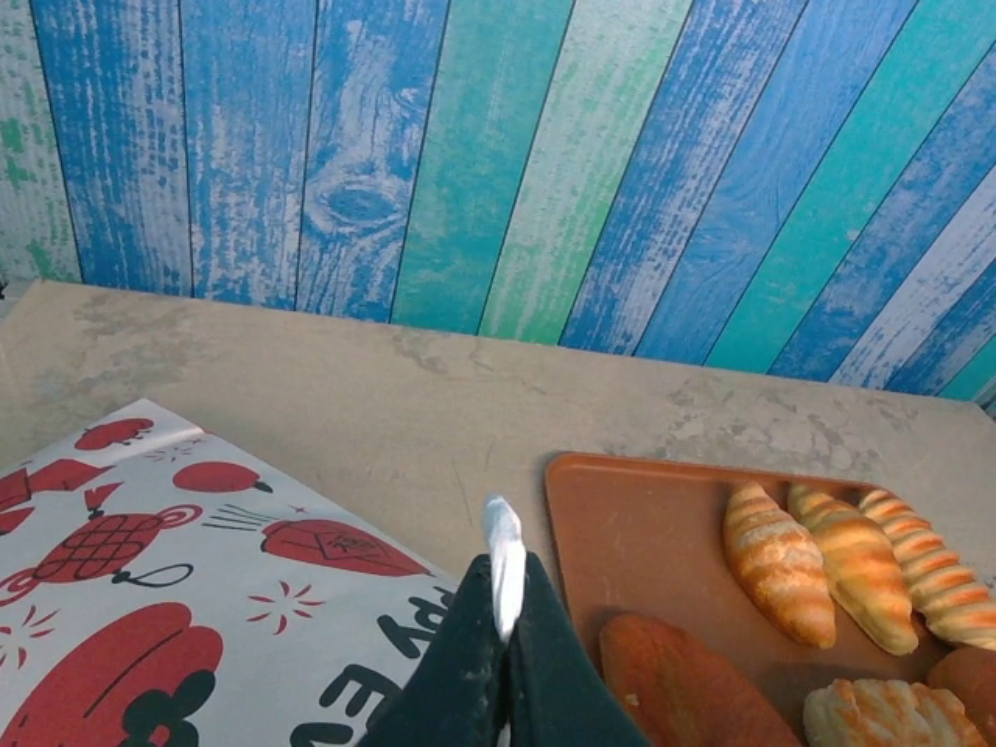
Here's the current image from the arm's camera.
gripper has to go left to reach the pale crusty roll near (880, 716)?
Nope.
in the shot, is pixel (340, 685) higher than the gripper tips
Nope.
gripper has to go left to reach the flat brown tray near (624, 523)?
Nope.
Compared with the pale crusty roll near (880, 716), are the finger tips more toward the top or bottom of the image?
Top.
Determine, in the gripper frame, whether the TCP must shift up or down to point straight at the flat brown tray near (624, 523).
Down.
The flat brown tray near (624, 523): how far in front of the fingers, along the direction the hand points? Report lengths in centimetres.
31.5 centimetres.
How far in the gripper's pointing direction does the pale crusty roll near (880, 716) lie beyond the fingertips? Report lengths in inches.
6.6 inches.
